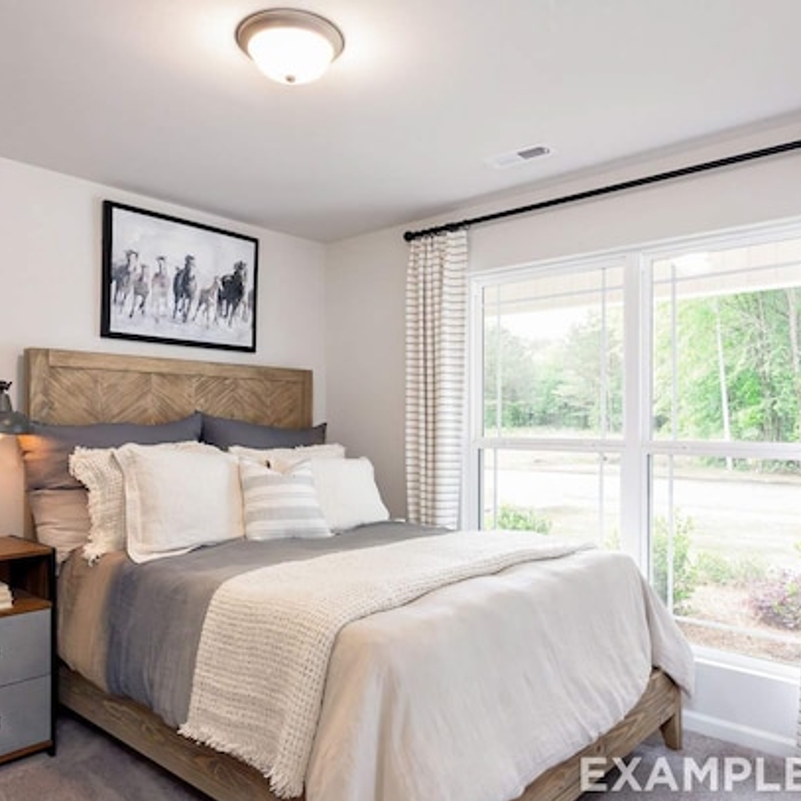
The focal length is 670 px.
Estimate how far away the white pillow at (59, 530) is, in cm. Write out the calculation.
Edges: (59, 488), (58, 563)
Actual size ~ 31.1 cm
Size in pixels = sqrt((59 - 58)**2 + (563 - 488)**2) = 75 px
Depth = focal length * actual size / size in pixels = 670 * 31.1 / 75 = 277.8 cm
